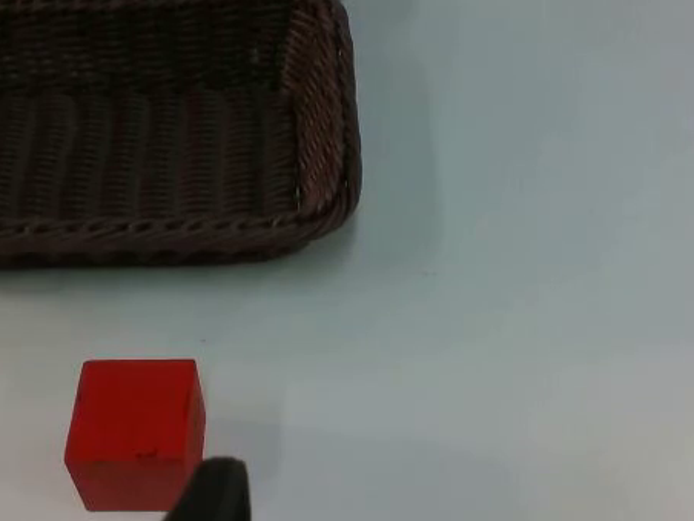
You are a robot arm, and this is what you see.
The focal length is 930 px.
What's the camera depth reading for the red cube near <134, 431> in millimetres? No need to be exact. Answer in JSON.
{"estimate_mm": 377}
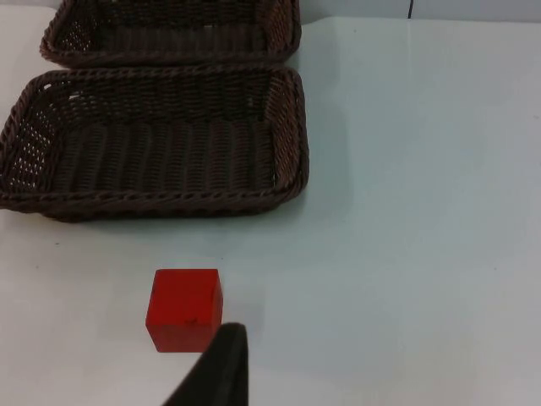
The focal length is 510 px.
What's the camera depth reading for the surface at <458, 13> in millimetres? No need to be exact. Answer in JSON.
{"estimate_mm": 696}
